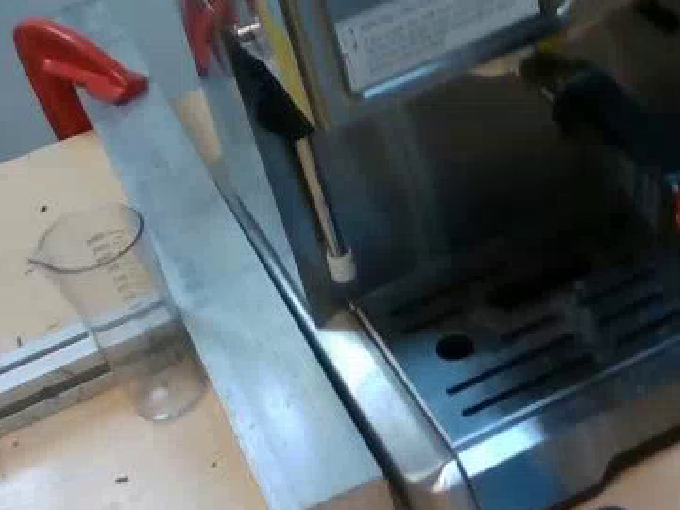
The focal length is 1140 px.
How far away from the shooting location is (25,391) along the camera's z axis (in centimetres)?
63.3

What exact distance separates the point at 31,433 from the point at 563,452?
307 millimetres

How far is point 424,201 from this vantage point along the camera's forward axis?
0.557 metres

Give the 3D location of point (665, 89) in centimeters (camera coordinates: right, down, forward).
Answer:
(16.5, -8.4, 57.9)

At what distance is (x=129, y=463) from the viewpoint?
1.984 feet

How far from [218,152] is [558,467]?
1.097 ft

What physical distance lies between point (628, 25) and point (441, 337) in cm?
17.3

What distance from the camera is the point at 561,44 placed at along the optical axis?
16.83 inches

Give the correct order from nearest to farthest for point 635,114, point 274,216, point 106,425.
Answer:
point 635,114
point 274,216
point 106,425

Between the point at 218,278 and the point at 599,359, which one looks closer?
the point at 599,359

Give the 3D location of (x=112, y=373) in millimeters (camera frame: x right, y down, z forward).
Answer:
(-120, 63, 613)

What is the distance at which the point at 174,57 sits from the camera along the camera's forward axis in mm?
956

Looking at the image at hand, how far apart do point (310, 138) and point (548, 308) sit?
5.47 inches

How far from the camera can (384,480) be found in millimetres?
494

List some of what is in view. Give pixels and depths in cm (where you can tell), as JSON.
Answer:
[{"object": "metal bar", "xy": [240, 359], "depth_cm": 56.8}, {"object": "red clamp", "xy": [68, 61], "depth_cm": 82.6}, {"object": "espresso machine", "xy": [391, 170], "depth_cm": 54.0}, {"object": "measuring glass", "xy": [125, 303]}]

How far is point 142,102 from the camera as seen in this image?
2.599 ft

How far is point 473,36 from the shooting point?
15.04 inches

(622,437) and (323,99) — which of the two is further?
(622,437)
